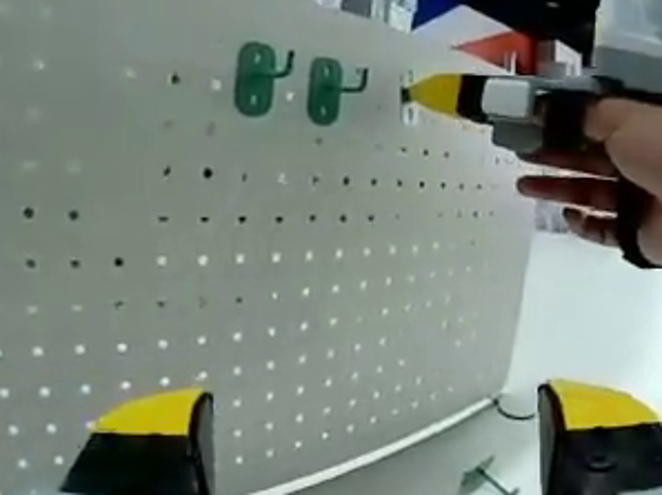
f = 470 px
Checking: how far is pixel column 83, row 174 from pixel column 41, row 58 (centimeters)? Roughly is fine. 6 cm
Pixel column 554, row 251 vs pixel column 396, row 189: how much deeper into the scene is the first (centimeters)? Roughly is fine. 116 cm
Identify whichever of pixel column 623, row 160 and pixel column 183, row 72 lies farther from the camera. pixel column 183, row 72
Pixel column 183, row 72 and pixel column 585, row 125: distance (centimeters)? Roughly is fine. 22 cm
Can you tell me whether pixel column 83, row 174 or pixel column 41, row 58 is closer to the camera? pixel column 41, row 58
Say how far pixel column 554, row 251 is from pixel column 623, row 160. I need it in centimeters. Roughly is fine. 146 cm
